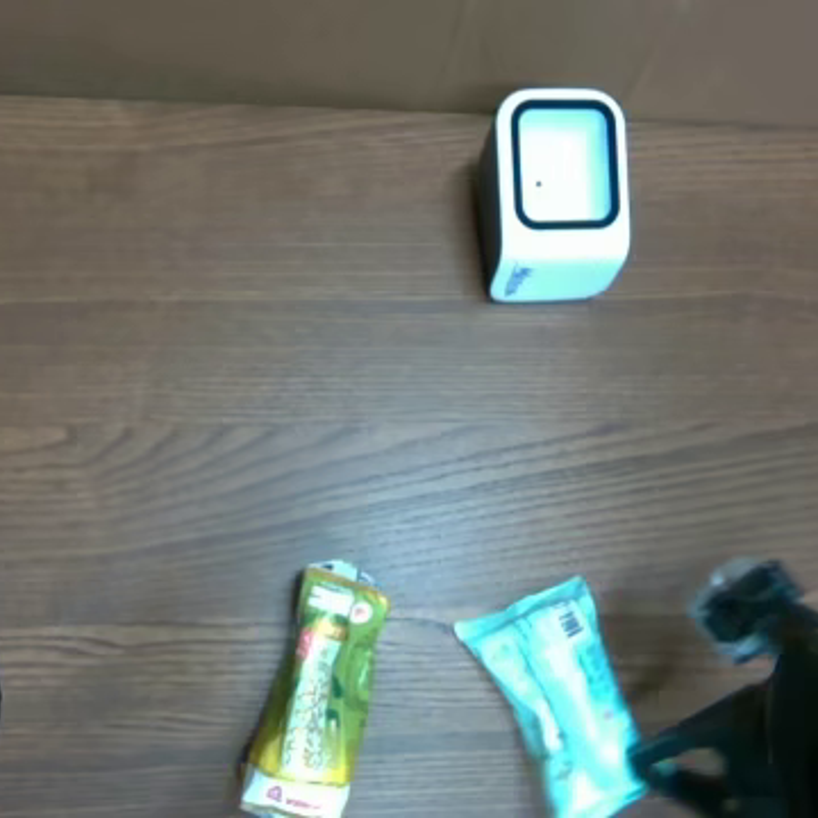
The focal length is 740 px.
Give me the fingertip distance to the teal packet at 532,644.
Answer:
37.4 centimetres
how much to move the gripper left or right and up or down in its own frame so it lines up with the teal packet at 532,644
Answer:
right 9.6 centimetres, then down 24.7 centimetres
